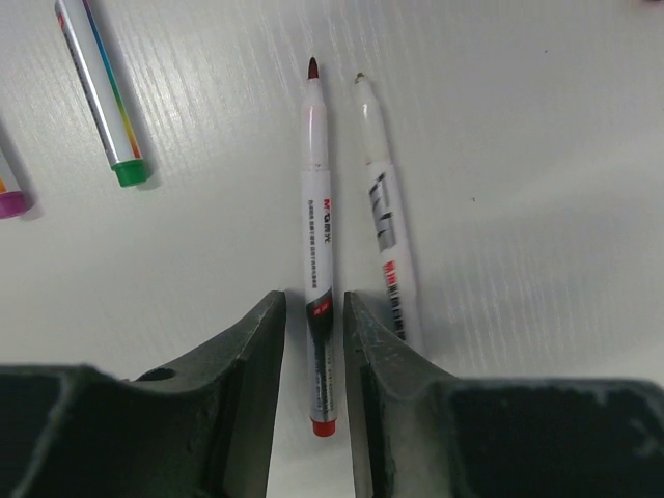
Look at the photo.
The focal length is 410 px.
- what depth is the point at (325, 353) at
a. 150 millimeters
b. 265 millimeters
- a
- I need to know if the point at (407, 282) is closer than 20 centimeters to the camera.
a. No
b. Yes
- b
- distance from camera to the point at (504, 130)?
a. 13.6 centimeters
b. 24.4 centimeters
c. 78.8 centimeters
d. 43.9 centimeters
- a
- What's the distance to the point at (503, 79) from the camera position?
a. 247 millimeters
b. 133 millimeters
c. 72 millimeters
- b
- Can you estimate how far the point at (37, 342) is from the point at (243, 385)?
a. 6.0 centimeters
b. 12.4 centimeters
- b
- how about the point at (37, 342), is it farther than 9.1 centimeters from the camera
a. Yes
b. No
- a
